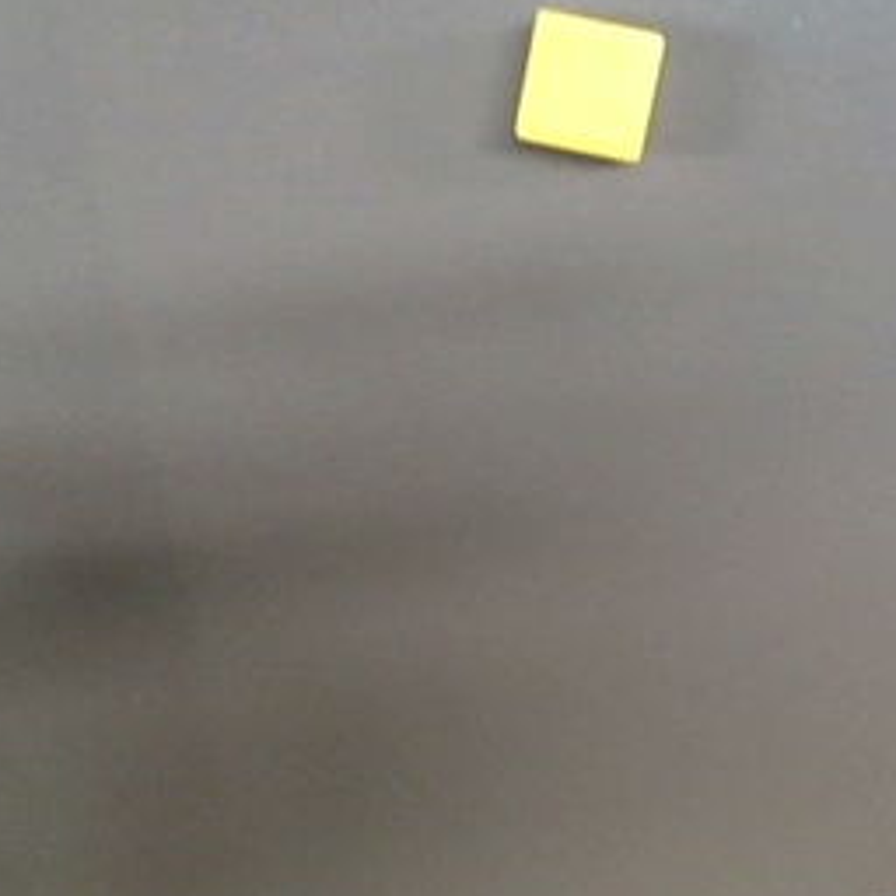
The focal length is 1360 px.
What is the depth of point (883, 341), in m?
0.596
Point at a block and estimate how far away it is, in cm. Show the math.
Location: (596, 68)
Endpoints: (526, 73), (653, 100)
Size in pixels = √((653 − 526)² + (100 − 73)²) = 130 px
True size ≈ 5.0 cm
Distance from the camera = focal length × true size / size in pixels = 1360 × 5.0 / 130 = 52.3 cm
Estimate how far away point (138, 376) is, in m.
0.616
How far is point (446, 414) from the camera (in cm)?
61.5
